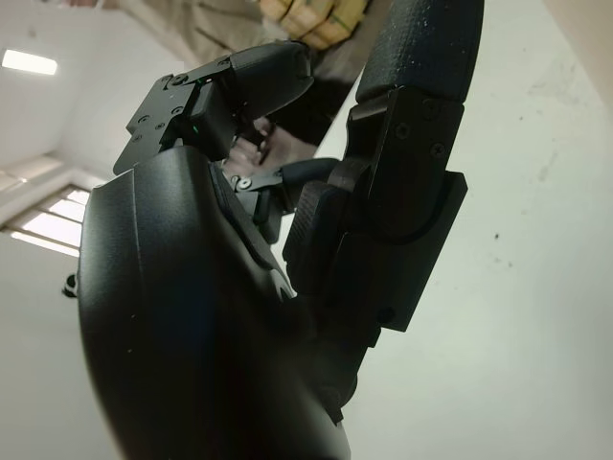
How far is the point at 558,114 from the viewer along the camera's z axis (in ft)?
0.675

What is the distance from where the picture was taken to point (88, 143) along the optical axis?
12.157ft

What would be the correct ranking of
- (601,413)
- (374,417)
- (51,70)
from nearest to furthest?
(601,413) → (374,417) → (51,70)

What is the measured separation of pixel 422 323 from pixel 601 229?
0.448 feet

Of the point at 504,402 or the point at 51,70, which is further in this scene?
the point at 51,70

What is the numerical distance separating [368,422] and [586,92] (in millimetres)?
311

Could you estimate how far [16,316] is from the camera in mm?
1866

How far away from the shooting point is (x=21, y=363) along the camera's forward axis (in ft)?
5.401

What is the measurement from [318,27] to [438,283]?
9.427 ft

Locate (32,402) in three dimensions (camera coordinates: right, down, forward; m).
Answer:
(-1.476, 0.990, 1.512)

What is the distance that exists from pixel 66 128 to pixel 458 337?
4.682 metres

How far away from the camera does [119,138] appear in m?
3.719

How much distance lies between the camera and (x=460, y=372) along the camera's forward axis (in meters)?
0.204

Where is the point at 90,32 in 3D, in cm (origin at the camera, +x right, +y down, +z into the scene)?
(-224.7, -204.8, 300.3)

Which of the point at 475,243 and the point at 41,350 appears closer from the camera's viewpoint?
the point at 475,243

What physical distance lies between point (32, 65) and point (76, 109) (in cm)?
73.9

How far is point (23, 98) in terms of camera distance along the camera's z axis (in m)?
2.845

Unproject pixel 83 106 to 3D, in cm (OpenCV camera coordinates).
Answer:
(-262.3, -140.7, 343.4)

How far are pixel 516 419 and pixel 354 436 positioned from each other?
0.489ft

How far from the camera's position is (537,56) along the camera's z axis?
237mm

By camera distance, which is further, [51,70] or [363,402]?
[51,70]

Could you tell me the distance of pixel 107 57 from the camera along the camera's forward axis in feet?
10.413

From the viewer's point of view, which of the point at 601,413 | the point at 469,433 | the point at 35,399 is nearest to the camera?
the point at 601,413
